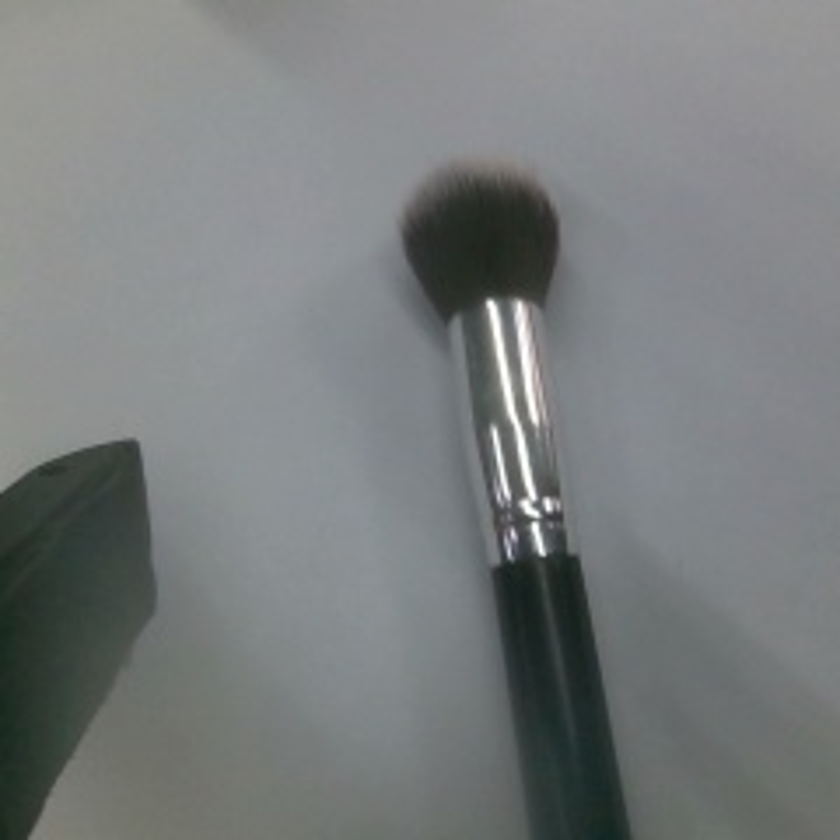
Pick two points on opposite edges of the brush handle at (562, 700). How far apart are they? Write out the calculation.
Actual size ≈ 1.6 cm
Edge pixels: (512, 708), (602, 695)
Size in the image = √((602 - 512)² + (708 - 695)²) = 91 px
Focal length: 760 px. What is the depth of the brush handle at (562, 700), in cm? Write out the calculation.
Distance from the camera = focal length × actual size / size in the image = 760 × 1.6 / 91 = 13.4 cm
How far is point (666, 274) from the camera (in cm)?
16.9
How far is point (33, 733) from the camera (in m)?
0.068
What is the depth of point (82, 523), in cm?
7.7
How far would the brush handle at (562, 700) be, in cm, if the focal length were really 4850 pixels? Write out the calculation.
Distance from the camera = focal length × actual size / size in the image = 4850 × 1.6 / 91 = 85.3 cm
